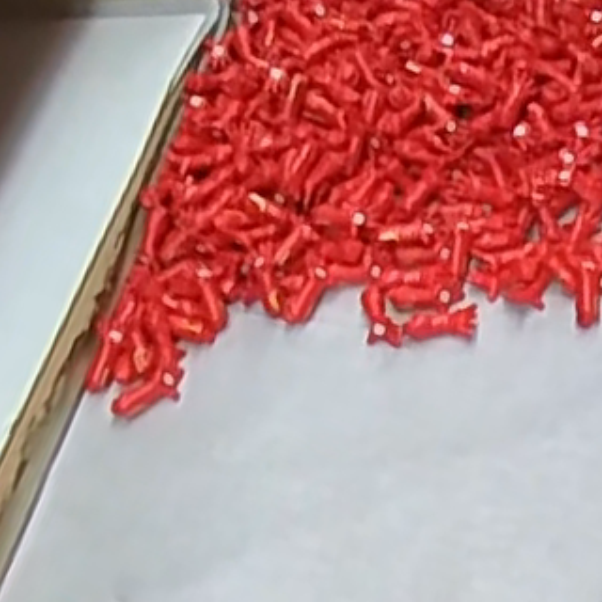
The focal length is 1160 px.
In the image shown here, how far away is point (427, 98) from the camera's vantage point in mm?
382

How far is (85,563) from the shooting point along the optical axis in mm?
323

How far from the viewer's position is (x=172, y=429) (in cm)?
34.8

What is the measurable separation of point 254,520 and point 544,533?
0.079 meters

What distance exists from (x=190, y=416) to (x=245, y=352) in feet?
0.086

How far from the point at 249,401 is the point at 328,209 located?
0.067 metres

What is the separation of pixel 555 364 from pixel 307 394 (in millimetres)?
74

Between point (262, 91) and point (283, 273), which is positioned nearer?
point (283, 273)

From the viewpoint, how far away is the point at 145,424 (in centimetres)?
35.1

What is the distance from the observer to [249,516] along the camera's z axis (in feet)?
1.054

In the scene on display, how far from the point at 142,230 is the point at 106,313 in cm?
3.4

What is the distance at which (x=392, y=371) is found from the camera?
13.44 inches

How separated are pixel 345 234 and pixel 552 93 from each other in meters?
0.085

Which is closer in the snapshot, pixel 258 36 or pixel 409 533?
pixel 409 533

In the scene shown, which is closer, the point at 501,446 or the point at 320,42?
the point at 501,446

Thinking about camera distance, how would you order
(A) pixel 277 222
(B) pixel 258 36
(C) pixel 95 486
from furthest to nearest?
1. (B) pixel 258 36
2. (A) pixel 277 222
3. (C) pixel 95 486

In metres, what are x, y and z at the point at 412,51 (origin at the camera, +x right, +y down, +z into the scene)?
(0.039, -0.087, 0.400)

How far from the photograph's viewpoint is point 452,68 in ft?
1.286

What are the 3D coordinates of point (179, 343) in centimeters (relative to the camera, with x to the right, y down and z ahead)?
(-3.6, 1.3, 36.4)

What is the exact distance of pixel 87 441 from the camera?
0.351 meters

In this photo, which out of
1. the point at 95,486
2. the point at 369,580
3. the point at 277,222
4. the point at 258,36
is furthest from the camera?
the point at 258,36

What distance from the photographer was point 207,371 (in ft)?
1.176

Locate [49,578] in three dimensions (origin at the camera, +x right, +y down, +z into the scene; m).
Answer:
(-0.066, 0.074, 0.323)
